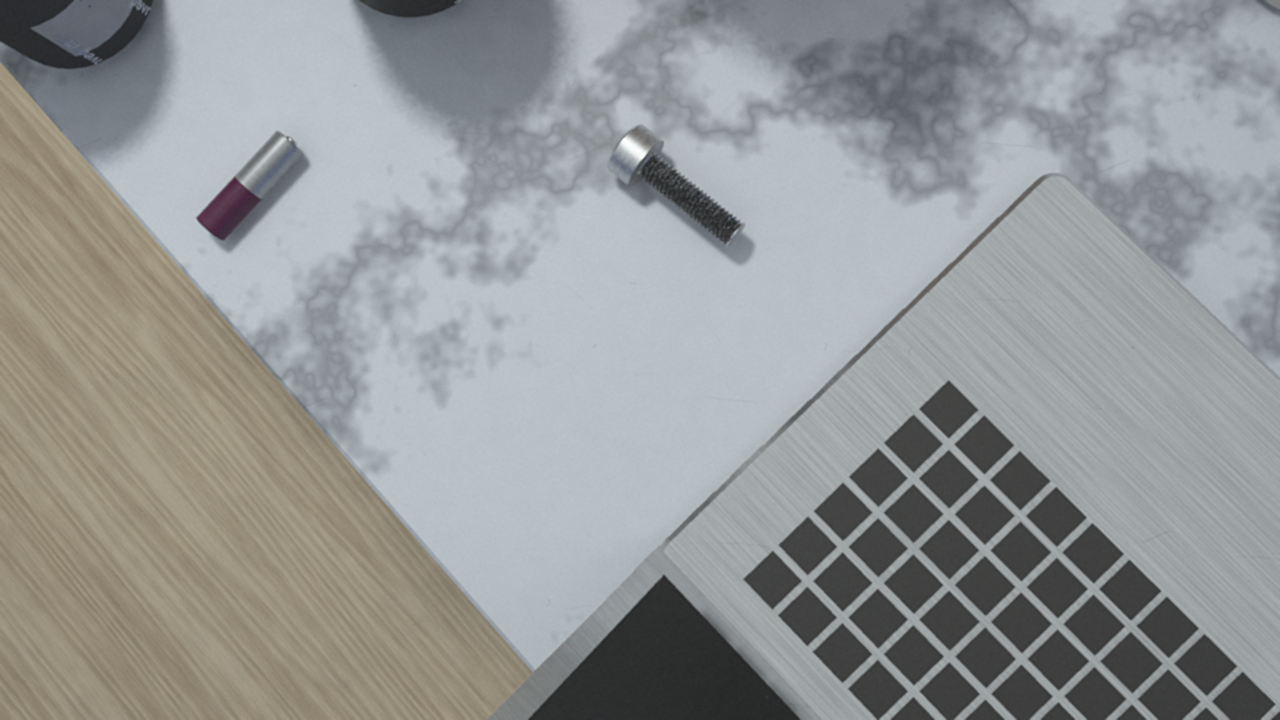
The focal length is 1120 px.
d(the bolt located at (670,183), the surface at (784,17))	3.5 inches
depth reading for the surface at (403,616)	46.4 inches
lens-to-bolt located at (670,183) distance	17.6 inches
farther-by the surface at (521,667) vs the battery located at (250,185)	27.6 inches
